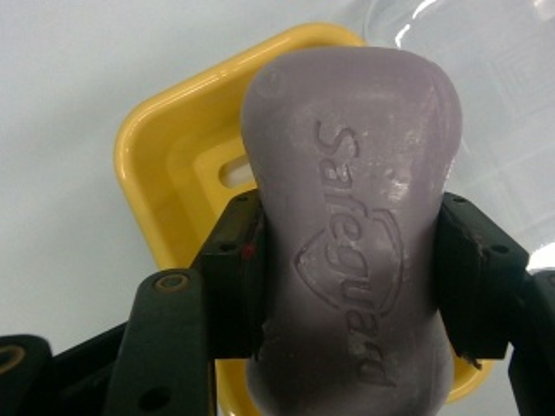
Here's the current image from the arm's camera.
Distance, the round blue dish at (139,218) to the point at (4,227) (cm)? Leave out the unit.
No round blue dish in view.

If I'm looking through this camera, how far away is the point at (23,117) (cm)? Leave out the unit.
17.1

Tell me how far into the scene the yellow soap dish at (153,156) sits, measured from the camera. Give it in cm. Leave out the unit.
13.4

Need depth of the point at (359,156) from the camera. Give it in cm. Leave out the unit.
7.0

